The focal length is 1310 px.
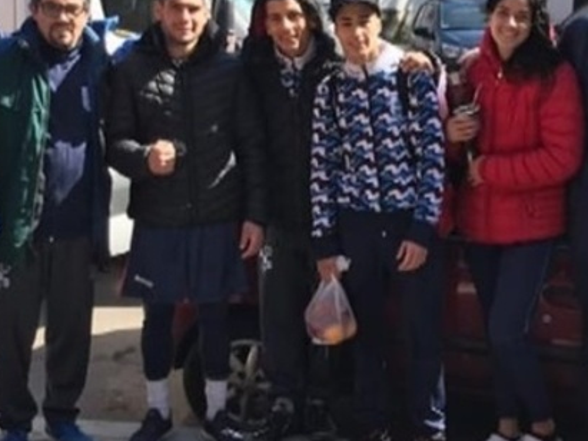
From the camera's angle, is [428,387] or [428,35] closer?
[428,387]

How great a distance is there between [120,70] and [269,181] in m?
0.71

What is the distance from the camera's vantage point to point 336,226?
497cm

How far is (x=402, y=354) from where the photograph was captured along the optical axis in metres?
5.33

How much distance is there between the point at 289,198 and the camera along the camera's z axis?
5.12m

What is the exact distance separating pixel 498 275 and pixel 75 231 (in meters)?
1.62

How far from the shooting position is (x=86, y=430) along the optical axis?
558cm

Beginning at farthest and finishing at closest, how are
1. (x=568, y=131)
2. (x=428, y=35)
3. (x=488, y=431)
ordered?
(x=428, y=35) > (x=488, y=431) > (x=568, y=131)

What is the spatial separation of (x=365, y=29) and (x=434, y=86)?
33 cm

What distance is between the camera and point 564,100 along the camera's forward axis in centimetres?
459

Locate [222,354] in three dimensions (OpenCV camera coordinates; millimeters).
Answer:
(-289, 542, 5310)

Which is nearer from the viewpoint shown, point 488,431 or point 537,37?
point 537,37

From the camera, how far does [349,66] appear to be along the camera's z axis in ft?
16.0

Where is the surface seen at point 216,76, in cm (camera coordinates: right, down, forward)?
(-30, -55, 505)

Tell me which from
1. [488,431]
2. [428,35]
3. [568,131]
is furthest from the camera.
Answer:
[428,35]

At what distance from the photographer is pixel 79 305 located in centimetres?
515

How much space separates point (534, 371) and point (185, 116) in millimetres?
1641

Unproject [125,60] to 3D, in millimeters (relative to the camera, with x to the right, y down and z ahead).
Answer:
(-641, -606, 5005)

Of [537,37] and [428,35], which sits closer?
[537,37]

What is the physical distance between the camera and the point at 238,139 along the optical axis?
16.6 ft

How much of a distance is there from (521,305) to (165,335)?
1.46 m

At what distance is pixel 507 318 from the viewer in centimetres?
483

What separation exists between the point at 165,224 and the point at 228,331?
59 centimetres
